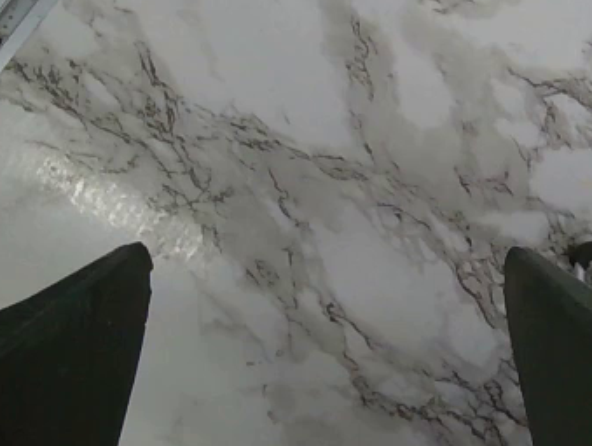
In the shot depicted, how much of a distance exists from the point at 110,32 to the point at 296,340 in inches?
6.31

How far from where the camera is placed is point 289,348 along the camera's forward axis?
31.8cm

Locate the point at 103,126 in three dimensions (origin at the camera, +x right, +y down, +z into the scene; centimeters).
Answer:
(-8.2, -4.2, 30.1)

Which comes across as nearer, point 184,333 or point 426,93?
point 184,333

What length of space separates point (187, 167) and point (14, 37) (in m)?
0.091

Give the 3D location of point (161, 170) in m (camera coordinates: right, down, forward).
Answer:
(-0.059, -0.023, 0.307)

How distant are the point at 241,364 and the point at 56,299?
205 millimetres

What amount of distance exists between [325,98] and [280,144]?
0.032 meters

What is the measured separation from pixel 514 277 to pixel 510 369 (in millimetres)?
229

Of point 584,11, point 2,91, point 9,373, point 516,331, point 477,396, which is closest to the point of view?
point 9,373

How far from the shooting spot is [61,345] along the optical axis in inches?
4.28

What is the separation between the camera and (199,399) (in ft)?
1.008

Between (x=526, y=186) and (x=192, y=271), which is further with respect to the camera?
(x=526, y=186)

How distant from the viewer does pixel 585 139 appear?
366 mm

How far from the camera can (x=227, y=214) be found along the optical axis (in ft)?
1.028

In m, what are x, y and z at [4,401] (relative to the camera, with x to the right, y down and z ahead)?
(-0.037, 0.023, 0.093)

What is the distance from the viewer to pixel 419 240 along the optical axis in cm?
33.7

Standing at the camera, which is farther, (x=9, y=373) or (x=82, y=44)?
(x=82, y=44)

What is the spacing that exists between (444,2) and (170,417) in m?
0.241

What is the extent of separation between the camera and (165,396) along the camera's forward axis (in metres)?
0.304

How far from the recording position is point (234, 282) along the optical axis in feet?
1.028

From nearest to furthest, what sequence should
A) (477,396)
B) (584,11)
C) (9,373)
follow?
(9,373), (477,396), (584,11)

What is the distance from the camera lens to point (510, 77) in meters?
0.356
